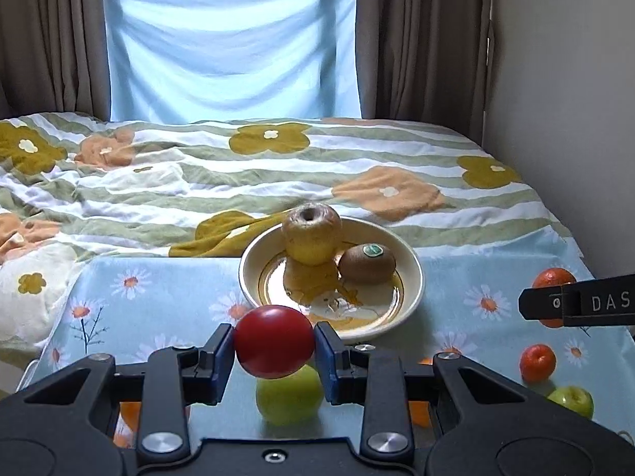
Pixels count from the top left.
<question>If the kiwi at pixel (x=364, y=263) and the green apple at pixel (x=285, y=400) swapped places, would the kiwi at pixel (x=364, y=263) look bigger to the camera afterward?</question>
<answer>Yes</answer>
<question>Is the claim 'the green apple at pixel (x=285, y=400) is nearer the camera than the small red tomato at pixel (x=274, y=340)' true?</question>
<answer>No</answer>
